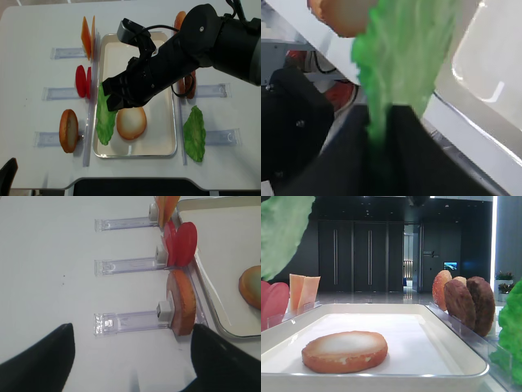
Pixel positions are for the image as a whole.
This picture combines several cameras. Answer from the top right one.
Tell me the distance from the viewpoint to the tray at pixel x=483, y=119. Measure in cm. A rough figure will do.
About 29cm.

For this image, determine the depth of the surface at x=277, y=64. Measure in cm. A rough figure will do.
About 108cm.

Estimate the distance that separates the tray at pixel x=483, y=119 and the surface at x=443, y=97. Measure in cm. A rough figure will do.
About 3cm.

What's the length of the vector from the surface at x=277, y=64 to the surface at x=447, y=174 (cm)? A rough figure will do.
About 106cm.

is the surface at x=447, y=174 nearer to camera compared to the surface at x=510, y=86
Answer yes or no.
Yes.

